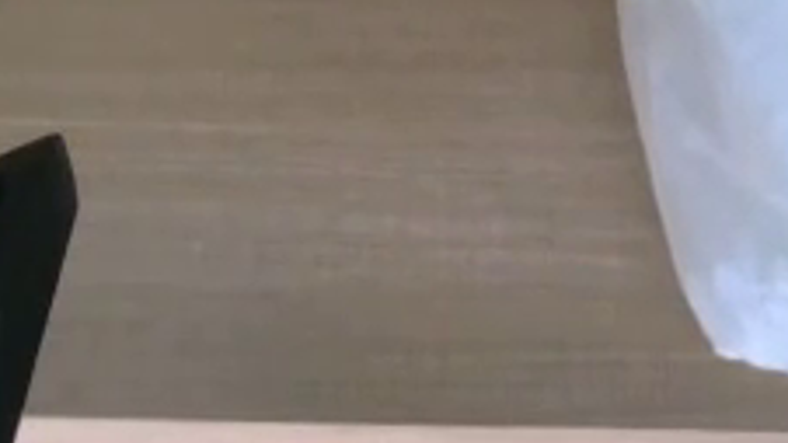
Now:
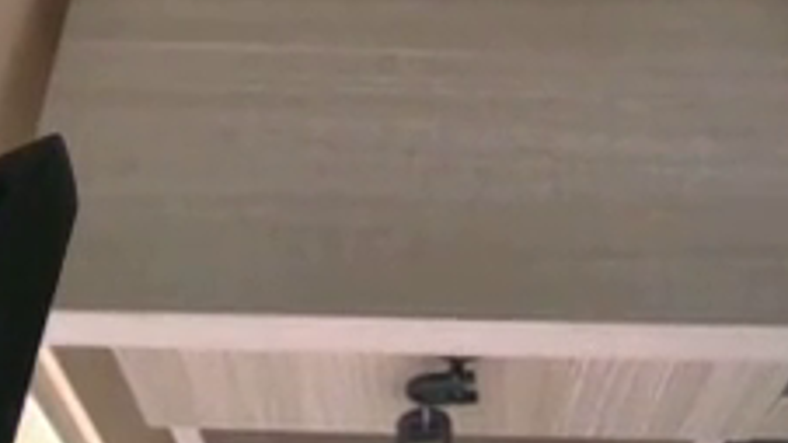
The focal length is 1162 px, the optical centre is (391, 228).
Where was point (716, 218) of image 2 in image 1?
[502, 306]
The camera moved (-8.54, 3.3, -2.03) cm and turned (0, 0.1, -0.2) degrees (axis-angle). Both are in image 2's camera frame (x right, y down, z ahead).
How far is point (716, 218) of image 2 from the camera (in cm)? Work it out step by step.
In image 1: (502, 306)
Lens distortion: small
Corrected for the turn = (502, 306) rotated by (0, -0.1, 0.2) degrees = (500, 306)
Disparity in x = 500 − 716 = -216 px
Pixels from centre = 500 − 391 = 109 px
Depth = (focal length × move right − pixels from centre × move ahead) / disparity = (1162 × (-8.54) − 109 × (-2.03)) / (-216) = (-9923.48 − (-221.27)) / (-216) = -9702.21 / (-216) = 44.9 cm
